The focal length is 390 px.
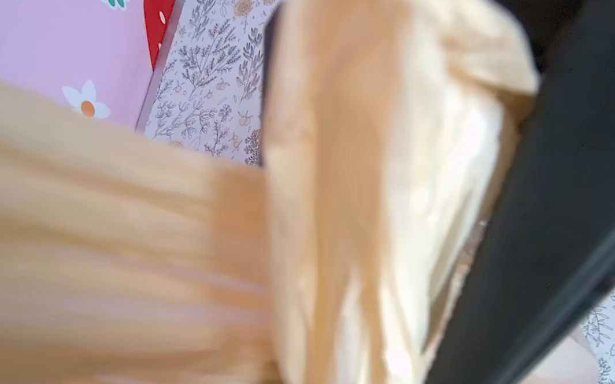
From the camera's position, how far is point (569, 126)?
0.163ft

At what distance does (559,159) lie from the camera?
4.9 centimetres

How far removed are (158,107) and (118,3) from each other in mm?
137

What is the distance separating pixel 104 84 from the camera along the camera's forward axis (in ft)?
1.808

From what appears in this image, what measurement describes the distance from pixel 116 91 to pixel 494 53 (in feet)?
1.954

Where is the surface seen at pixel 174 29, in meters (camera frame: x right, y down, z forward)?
(-0.193, -0.218, 0.628)

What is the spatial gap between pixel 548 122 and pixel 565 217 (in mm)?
12

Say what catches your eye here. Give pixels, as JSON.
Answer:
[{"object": "bunched handle", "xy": [373, 247]}]

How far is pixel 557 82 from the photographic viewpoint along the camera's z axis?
0.167 ft

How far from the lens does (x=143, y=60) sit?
612mm

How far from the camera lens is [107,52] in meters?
0.559

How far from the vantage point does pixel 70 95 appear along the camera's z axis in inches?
20.07

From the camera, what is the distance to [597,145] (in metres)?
0.048

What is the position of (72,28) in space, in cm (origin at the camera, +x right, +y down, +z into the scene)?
(-27.8, -17.7, 51.7)
